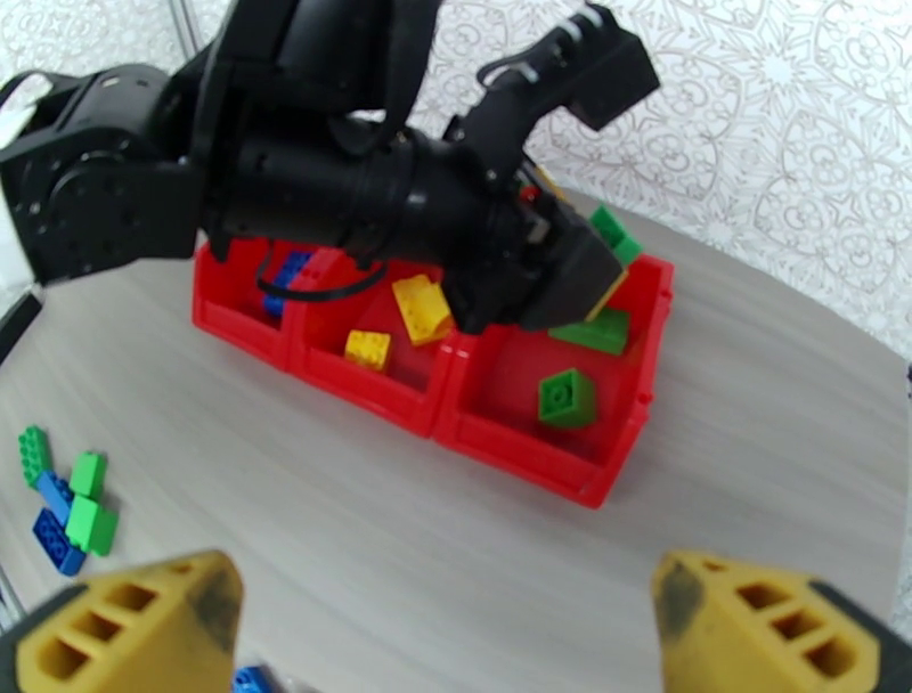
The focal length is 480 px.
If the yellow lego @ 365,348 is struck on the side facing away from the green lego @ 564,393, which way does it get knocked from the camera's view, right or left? right
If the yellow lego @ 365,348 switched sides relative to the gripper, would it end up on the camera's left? no
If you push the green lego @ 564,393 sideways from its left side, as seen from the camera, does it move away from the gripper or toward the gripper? away from the gripper
